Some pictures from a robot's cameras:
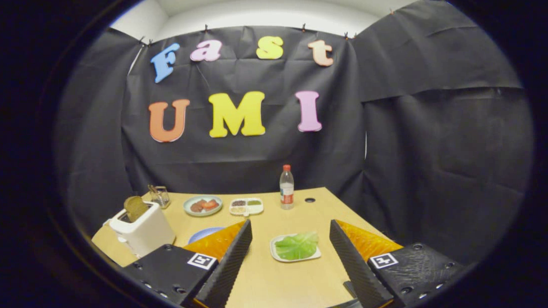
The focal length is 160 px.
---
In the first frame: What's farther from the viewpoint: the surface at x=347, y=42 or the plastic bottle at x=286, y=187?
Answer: the surface at x=347, y=42
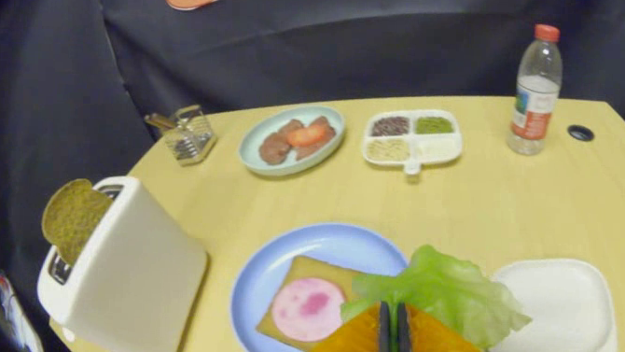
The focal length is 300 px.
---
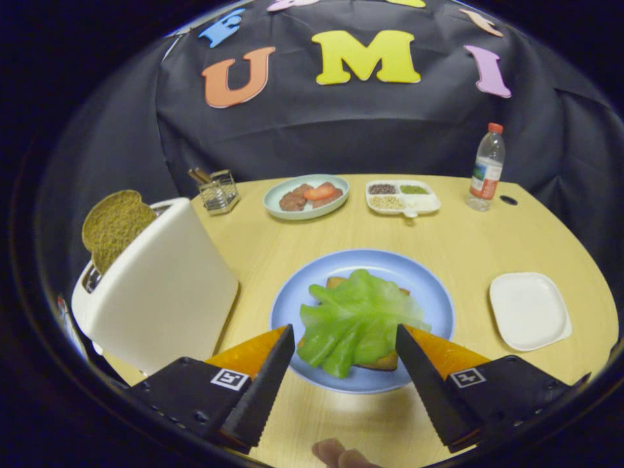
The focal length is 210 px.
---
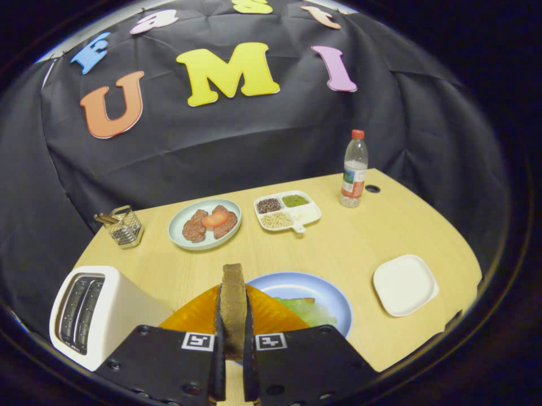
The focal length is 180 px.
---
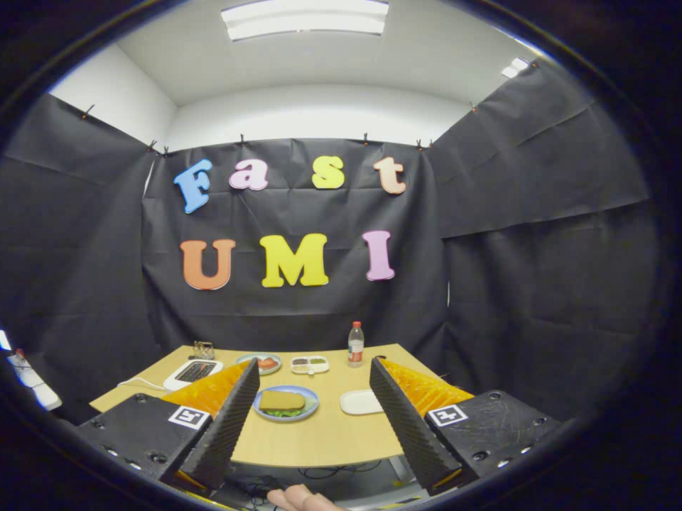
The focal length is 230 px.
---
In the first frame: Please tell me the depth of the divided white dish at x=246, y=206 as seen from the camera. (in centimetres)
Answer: 69.5 cm
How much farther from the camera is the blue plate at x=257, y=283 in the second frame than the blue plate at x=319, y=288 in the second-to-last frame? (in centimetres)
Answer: 7.4 cm
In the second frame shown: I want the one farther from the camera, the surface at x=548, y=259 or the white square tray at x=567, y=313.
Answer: the surface at x=548, y=259
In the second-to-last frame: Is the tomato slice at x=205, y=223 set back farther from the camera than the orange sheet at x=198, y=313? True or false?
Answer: true
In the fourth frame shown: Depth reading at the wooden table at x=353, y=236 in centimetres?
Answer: 36.7 cm
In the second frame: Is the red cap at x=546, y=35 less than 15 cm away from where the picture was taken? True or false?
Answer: false
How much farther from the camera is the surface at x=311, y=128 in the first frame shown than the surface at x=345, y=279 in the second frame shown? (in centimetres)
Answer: 74.1 cm
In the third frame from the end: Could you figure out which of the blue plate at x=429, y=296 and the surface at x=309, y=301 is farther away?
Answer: the surface at x=309, y=301
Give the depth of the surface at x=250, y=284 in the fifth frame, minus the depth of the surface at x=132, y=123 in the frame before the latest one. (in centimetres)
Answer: 64.8 cm
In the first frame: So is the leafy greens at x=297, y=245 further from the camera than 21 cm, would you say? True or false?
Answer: true
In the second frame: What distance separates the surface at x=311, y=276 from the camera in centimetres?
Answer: 27.1 cm
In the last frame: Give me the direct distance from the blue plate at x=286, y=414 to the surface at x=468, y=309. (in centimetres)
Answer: 101.1 cm
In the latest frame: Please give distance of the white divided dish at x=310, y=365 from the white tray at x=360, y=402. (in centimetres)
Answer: 34.6 cm
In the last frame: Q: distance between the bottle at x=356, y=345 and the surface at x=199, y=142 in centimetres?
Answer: 170.7 cm
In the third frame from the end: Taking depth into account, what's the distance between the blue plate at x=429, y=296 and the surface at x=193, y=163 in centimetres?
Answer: 97.6 cm
